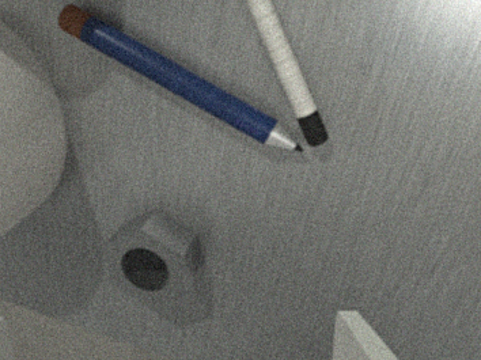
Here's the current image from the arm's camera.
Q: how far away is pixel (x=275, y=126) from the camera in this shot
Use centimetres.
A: Around 18.0 centimetres.
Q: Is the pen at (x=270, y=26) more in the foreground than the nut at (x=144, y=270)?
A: Yep.
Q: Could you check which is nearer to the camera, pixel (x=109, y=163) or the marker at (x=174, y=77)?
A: The marker at (x=174, y=77).
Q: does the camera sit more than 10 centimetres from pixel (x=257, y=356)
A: Yep.
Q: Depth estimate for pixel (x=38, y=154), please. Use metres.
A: Around 0.195 metres.
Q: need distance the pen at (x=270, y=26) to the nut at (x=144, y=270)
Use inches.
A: Around 5.2 inches.
